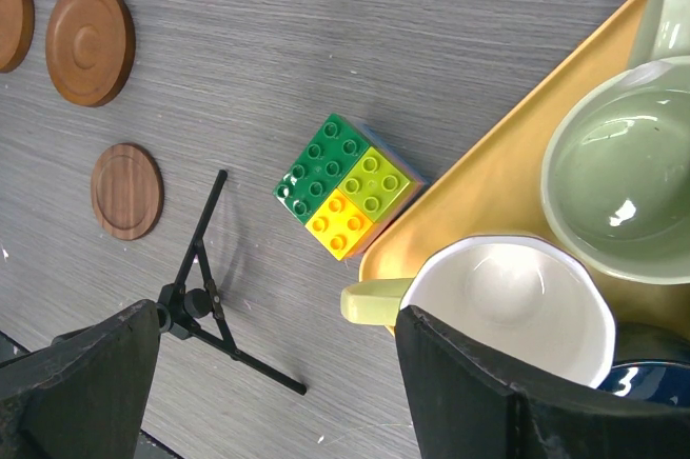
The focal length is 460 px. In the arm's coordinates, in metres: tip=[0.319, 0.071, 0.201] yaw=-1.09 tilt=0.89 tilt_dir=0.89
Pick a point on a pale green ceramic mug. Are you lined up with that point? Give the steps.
Pale green ceramic mug: at (639, 163)
Spot straight below the gripper: (370, 276)
Gap right in the picture ≈ 0.131 m
Gap up in the picture ≈ 0.061 m
Picture right, in the arm's axes = (cos(yaw), sin(yaw)) = (cos(-1.09), sin(-1.09)) = (0.462, -0.887)
Picture up, in the arm's axes = (-sin(yaw), cos(yaw)) = (0.887, 0.462)
Move = gap right · picture right + gap up · picture up = 0.131 · (0.462, -0.887) + 0.061 · (0.887, 0.462) = (0.115, -0.088) m
Goal = tip + move = (0.319, 0.071) + (0.115, -0.088) = (0.434, -0.017) m
Distance to move = √(0.115² + (-0.088)²) = 0.145 m
Lined up (within 0.02 m)? 0.145 ≥ 0.02, so no
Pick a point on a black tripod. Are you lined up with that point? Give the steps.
Black tripod: at (183, 305)
Spot straight below the gripper: (370, 276)
Gap right in the picture ≈ -0.144 m
Gap up in the picture ≈ -0.031 m
Picture right, in the arm's axes = (cos(yaw), sin(yaw)) = (cos(-1.09), sin(-1.09)) = (0.462, -0.887)
Picture up, in the arm's axes = (-sin(yaw), cos(yaw)) = (0.887, 0.462)
Move = gap right · picture right + gap up · picture up = -0.144 · (0.462, -0.887) + (-0.031) · (0.887, 0.462) = (-0.094, 0.113) m
Goal = tip + move = (0.319, 0.071) + (-0.094, 0.113) = (0.225, 0.184) m
Distance to move = √((-0.094)² + 0.113²) = 0.147 m
Lined up (within 0.02 m)? 0.147 ≥ 0.02, so no
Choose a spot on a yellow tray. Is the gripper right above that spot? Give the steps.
Yellow tray: at (481, 200)
Spot straight below the gripper: (370, 276)
Gap right in the picture ≈ 0.052 m
Gap up in the picture ≈ 0.043 m
Picture right, in the arm's axes = (cos(yaw), sin(yaw)) = (cos(-1.09), sin(-1.09)) = (0.462, -0.887)
Picture up, in the arm's axes = (-sin(yaw), cos(yaw)) = (0.887, 0.462)
Move = gap right · picture right + gap up · picture up = 0.052 · (0.462, -0.887) + 0.043 · (0.887, 0.462) = (0.062, -0.026) m
Goal = tip + move = (0.319, 0.071) + (0.062, -0.026) = (0.381, 0.045) m
Distance to move = √(0.062² + (-0.026)²) = 0.067 m
Lined up (within 0.02 m)? 0.067 ≥ 0.02, so no
